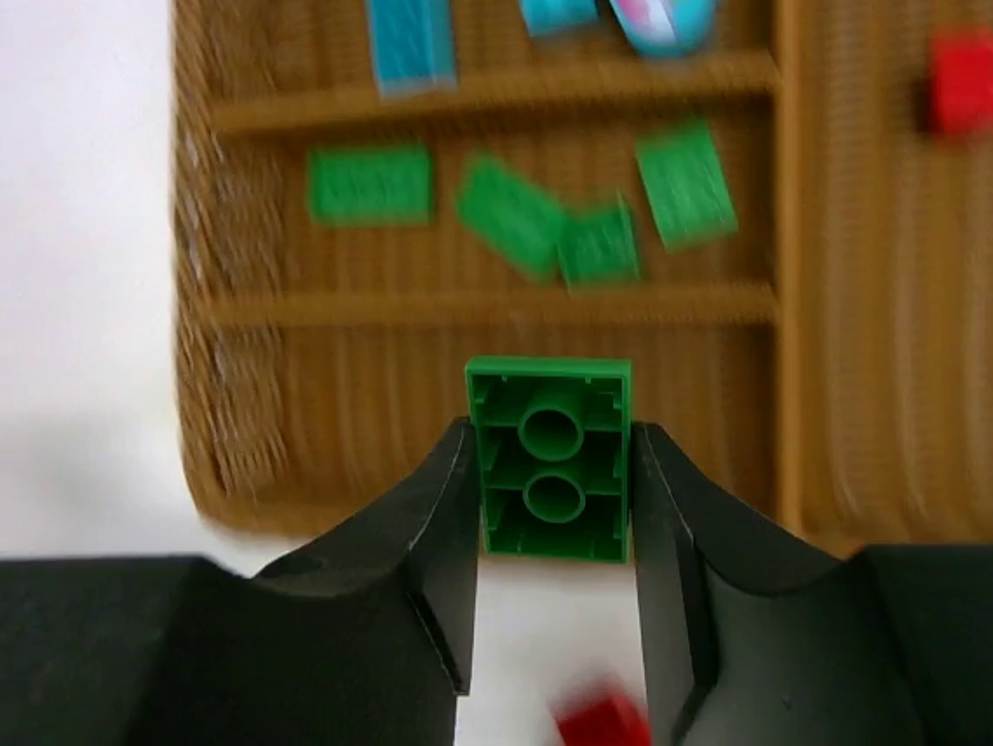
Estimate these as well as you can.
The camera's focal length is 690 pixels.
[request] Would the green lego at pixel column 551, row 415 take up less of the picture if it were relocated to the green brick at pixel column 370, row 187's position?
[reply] yes
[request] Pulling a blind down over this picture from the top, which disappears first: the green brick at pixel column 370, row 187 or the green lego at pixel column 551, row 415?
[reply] the green brick
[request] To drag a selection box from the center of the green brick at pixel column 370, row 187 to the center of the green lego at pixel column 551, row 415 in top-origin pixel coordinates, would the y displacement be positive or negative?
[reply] positive
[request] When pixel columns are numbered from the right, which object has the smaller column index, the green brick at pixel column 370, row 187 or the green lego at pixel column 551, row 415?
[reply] the green lego
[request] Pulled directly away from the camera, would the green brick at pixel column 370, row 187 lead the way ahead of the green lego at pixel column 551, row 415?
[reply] yes
